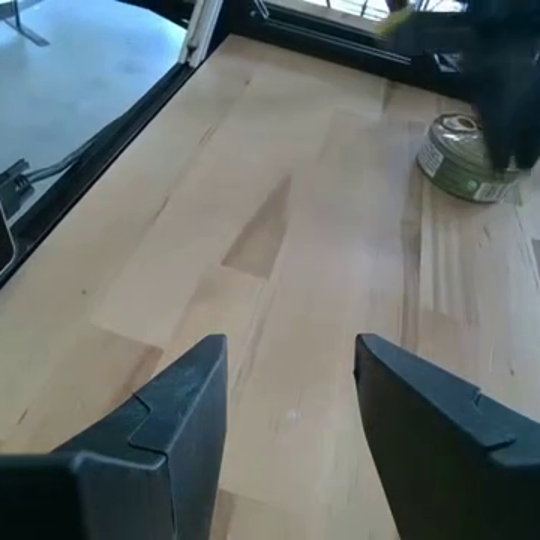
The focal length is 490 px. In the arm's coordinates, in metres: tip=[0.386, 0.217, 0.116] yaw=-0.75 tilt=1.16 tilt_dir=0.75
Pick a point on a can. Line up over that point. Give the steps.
Can: pixel (450, 158)
Where the gripper would land: (232, 535)
Error right in the image ≈ 0.162 m
Error up in the image ≈ 0.273 m
Image right, in the arm's axes = (cos(yaw), sin(yaw)) = (cos(-0.75), sin(-0.75)) = (0.732, -0.682)
Image up, in the arm's axes = (-sin(yaw), cos(yaw)) = (0.682, 0.732)
Move = error right × image right + error up × image up = 0.162 × (0.732, -0.682) + 0.273 × (0.682, 0.732) = (0.305, 0.089) m
New position = tip + move = (0.386, 0.217) + (0.305, 0.089) = (0.691, 0.306) m
Length of the move = √(0.305² + 0.089²) = 0.318 m
Already lined up (within 0.02 m)? 0.318 ≥ 0.02, so no
